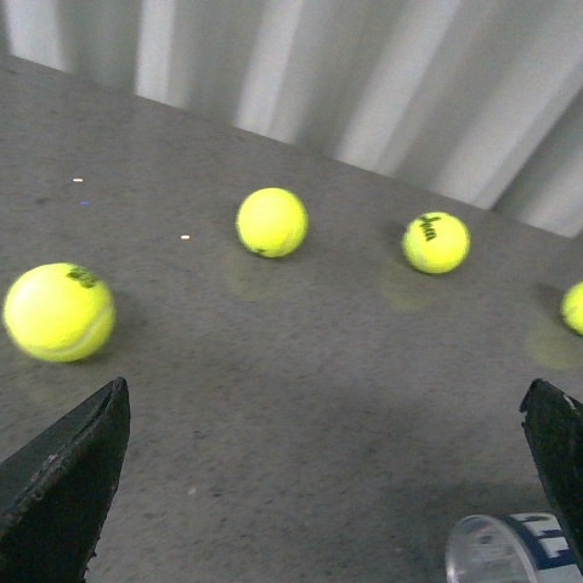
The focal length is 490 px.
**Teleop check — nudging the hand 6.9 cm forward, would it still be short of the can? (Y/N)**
Y

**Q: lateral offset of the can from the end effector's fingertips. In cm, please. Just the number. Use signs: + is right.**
+12.1

